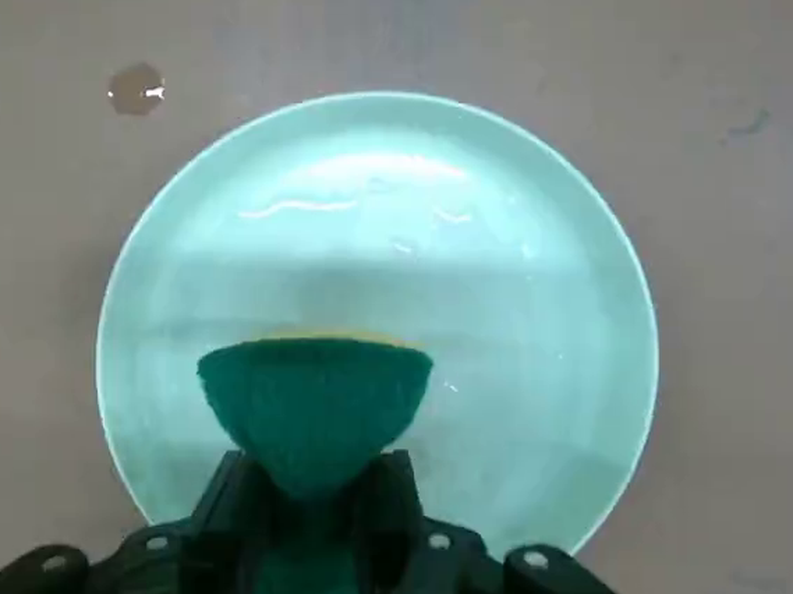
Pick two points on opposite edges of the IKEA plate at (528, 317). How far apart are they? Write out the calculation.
Actual size ≈ 17.6 cm
Edge pixels: (106, 290), (655, 343)
Size in pixels = √((655 − 106)² + (343 − 290)²) = 552 px
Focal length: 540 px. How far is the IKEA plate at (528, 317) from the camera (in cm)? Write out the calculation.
Depth = focal length × actual size / size in pixels = 540 × 17.6 / 552 = 17.2 cm
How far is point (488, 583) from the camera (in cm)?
9.7
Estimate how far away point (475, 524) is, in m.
0.197
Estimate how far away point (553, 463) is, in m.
0.192
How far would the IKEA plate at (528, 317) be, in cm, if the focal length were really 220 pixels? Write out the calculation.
Depth = focal length × actual size / size in pixels = 220 × 17.6 / 552 = 7.0 cm
